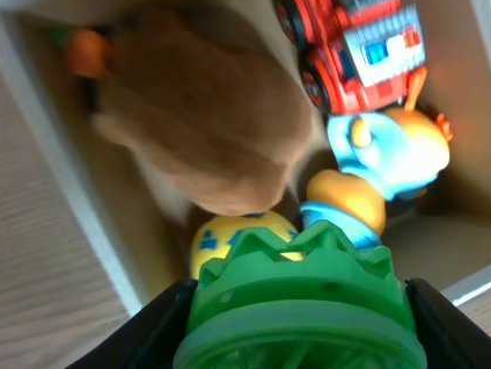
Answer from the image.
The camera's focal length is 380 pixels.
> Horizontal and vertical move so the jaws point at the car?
In the wrist camera view, aligning the jaws with the car takes a move of 0.028m right and 0.053m up.
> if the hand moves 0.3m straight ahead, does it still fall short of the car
no
